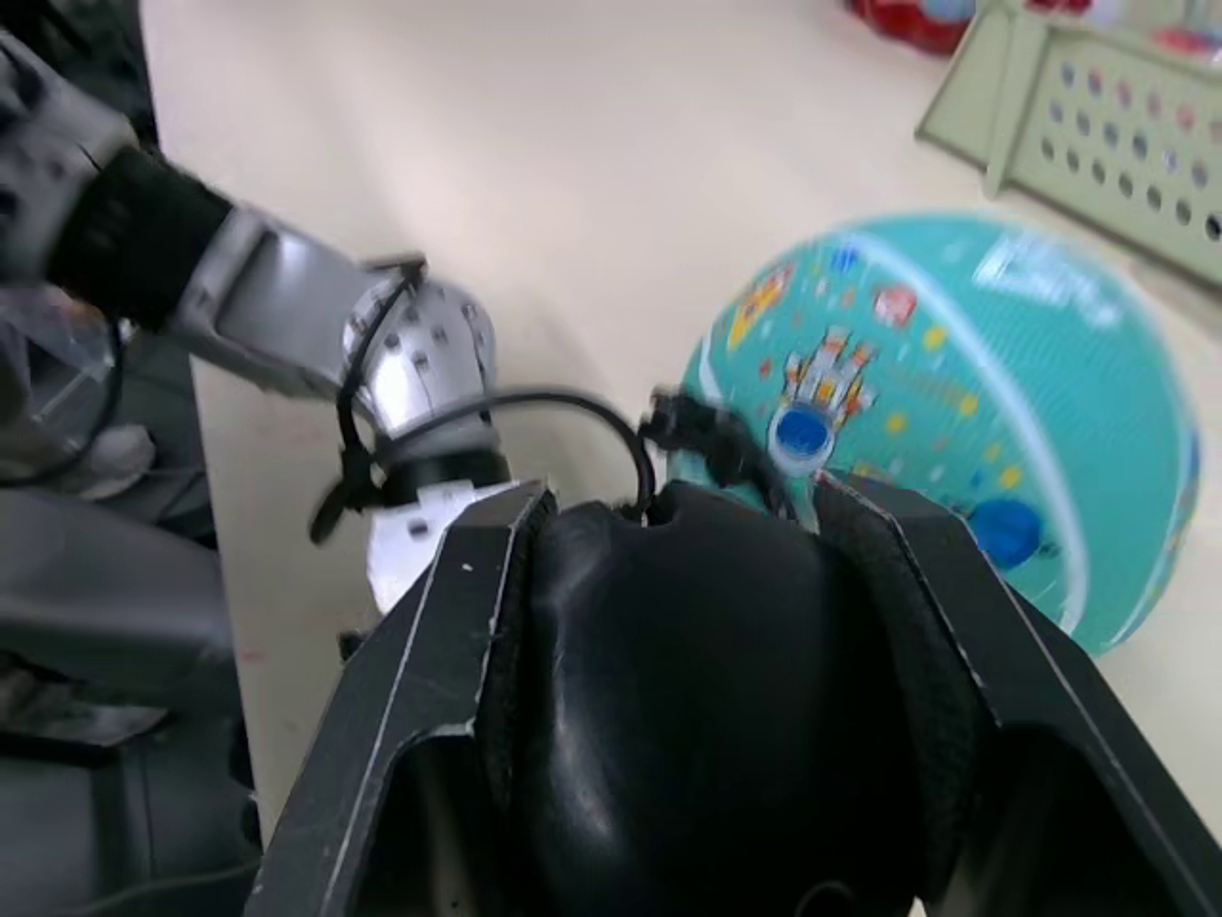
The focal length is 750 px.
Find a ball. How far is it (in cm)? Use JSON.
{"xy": [957, 358], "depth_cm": 20.4}
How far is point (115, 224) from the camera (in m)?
0.253
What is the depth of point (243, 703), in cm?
28.6
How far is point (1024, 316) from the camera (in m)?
0.209
